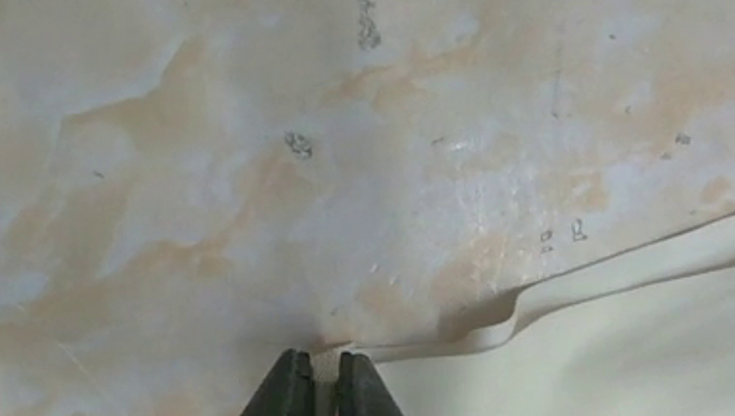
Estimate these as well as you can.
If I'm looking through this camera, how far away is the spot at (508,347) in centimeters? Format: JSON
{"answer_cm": 16.3}
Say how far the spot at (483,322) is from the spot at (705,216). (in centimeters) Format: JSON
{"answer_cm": 5.1}
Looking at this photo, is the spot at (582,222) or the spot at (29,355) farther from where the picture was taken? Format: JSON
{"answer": "spot at (582,222)"}
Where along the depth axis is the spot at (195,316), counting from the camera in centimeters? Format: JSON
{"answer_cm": 15.2}
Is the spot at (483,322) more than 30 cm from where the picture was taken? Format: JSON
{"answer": false}
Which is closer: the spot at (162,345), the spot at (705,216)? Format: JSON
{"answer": "spot at (162,345)"}
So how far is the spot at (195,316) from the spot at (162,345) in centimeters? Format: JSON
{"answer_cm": 0.8}
